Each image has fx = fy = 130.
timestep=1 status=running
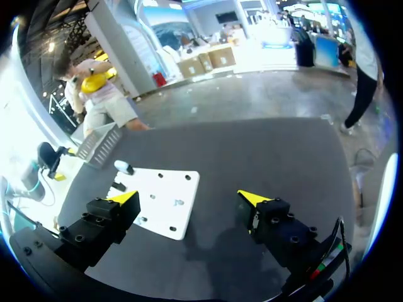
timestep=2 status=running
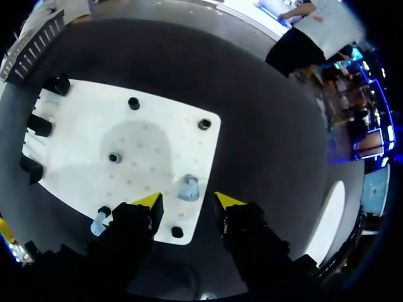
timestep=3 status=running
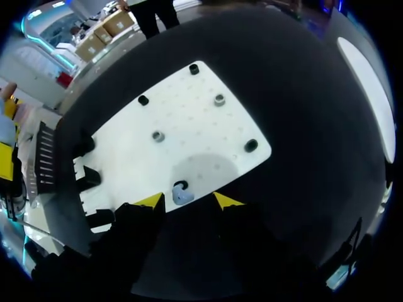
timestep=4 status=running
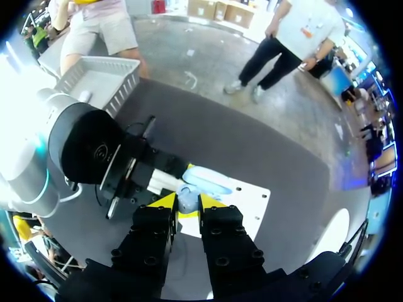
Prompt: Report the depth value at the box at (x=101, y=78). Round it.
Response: Maybe 35 cm.

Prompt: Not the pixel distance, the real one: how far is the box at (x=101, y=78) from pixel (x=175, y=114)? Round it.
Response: The distance is about 33 cm.

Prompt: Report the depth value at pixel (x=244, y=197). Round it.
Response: Its depth is about 28 cm.

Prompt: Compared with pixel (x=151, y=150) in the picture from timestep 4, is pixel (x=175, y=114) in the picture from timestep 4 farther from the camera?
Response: Yes

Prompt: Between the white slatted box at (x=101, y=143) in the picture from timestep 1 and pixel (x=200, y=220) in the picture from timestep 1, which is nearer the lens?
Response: Pixel (x=200, y=220) in the picture from timestep 1 is nearer the lens.

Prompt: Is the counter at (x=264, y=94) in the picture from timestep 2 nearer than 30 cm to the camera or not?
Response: Yes

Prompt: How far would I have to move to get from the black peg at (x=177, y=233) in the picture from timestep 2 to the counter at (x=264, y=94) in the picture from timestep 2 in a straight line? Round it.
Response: Looks like 23 cm.

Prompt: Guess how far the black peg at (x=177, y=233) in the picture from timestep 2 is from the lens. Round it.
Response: Roughly 11 cm.

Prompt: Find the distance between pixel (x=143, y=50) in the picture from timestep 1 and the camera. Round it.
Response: I'd say 249 cm.

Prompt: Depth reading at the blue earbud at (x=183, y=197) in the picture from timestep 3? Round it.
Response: The camera is 11 cm from the blue earbud at (x=183, y=197) in the picture from timestep 3.

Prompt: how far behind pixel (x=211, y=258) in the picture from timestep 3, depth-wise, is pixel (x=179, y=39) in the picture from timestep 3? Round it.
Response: Just about 9 cm.

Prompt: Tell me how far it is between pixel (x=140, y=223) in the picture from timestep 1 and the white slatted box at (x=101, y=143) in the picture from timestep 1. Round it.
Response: Best guess: 41 cm.

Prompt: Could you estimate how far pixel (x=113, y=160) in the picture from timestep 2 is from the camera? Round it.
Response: It's 11 cm away.

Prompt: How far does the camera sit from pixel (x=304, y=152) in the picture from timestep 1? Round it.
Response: Around 22 cm.

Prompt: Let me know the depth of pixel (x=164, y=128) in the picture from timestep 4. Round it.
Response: Its depth is about 32 cm.

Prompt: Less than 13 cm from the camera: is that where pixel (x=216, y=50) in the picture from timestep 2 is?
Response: No

